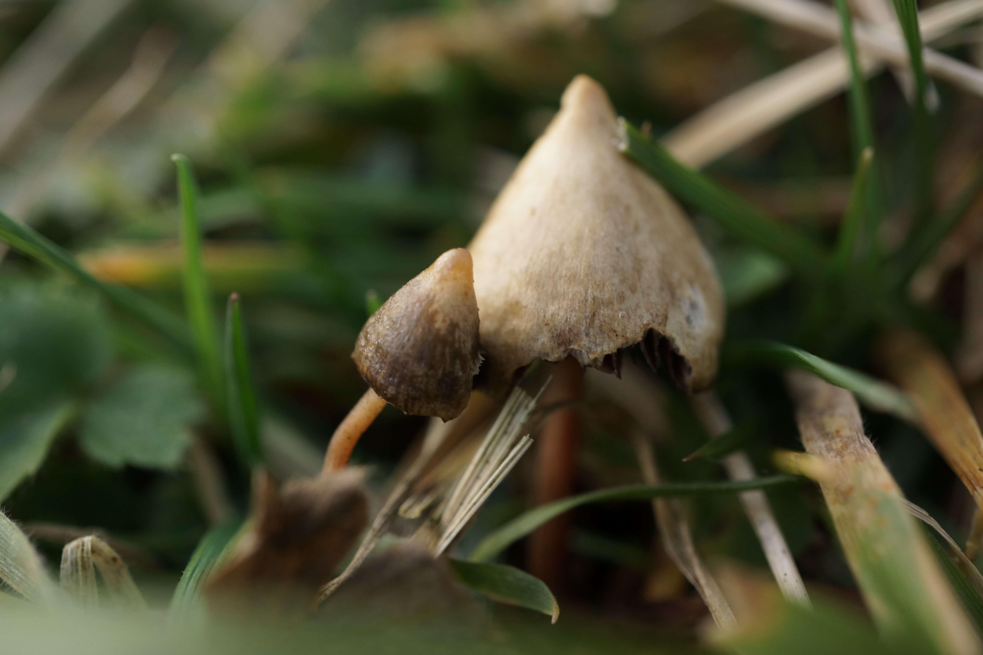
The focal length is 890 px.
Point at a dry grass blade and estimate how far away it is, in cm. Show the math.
Location: (465, 489)
Edges: (317, 601), (534, 405)
Span in the image = sqrt((534 - 317)**2 + (601 - 405)**2) = 292 px
Real span ~ 1.5 cm
Distance from the camera = focal length * real span / span in the image = 890 * 1.5 / 292 = 4.6 cm
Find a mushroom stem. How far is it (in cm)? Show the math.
Location: (555, 471)
Edges: (547, 585), (567, 357)
Span in the image = sqrt((567 - 547)**2 + (585 - 357)**2) = 229 px
Real span ~ 1.3 cm
Distance from the camera = focal length * real span / span in the image = 890 * 1.3 / 229 = 5.1 cm
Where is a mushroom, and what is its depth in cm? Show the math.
Location: (590, 284)
Edges: (558, 582), (598, 83)
Span in the image = sqrt((598 - 558)**2 + (582 - 83)**2) = 501 px
Real span ~ 2.5 cm
Distance from the camera = focal length * real span / span in the image = 890 * 2.5 / 501 = 4.4 cm
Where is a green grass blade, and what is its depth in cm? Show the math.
Location: (606, 496)
Edges: (468, 558), (795, 478)
Span in the image = sqrt((795 - 468)**2 + (558 - 478)**2) = 337 px
Real span ~ 1.8 cm
Distance from the camera = focal length * real span / span in the image = 890 * 1.8 / 337 = 4.8 cm
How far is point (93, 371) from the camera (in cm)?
5.5
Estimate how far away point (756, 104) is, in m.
0.068
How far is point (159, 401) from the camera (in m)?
0.053
